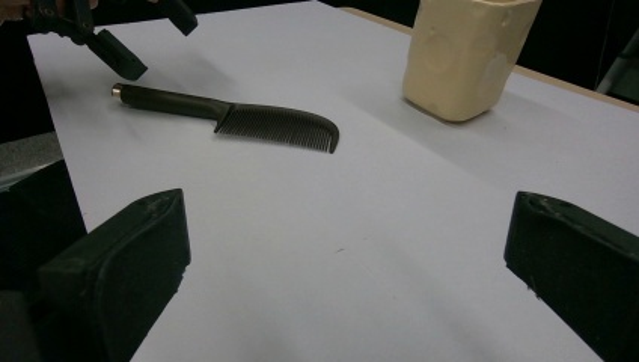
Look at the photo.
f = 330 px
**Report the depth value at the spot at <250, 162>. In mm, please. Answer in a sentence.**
The camera sees the spot at <250, 162> at a depth of 265 mm.

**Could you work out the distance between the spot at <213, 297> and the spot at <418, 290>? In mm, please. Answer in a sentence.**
The distance of the spot at <213, 297> from the spot at <418, 290> is about 111 mm.

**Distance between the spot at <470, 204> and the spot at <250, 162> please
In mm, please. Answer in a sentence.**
Measured point to point, the spot at <470, 204> and the spot at <250, 162> are 170 mm apart.

